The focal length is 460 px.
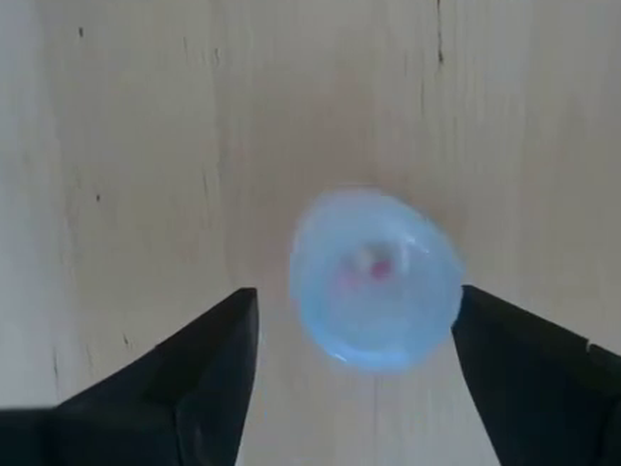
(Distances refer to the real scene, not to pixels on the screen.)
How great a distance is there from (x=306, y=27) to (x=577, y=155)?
0.09m

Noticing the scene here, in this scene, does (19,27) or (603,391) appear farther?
(19,27)

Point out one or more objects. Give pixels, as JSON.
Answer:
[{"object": "pale bottle", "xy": [373, 280]}]

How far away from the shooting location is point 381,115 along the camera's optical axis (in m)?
0.14

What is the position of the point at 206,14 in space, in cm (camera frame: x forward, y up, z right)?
(12.9, 6.2, -3.0)

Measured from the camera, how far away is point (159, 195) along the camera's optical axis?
0.458 ft

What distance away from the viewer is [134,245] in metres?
0.14

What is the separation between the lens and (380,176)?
0.461 feet

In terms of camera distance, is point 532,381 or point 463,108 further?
point 463,108

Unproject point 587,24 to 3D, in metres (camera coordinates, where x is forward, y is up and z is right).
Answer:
(0.133, 0.062, 0.082)

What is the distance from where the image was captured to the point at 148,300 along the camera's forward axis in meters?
0.15

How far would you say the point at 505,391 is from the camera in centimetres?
8.2

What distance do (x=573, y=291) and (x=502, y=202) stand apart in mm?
40

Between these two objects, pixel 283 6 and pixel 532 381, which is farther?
pixel 283 6

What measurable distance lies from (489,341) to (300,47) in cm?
9.5

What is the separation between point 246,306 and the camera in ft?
0.31

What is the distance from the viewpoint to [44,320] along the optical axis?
0.482ft
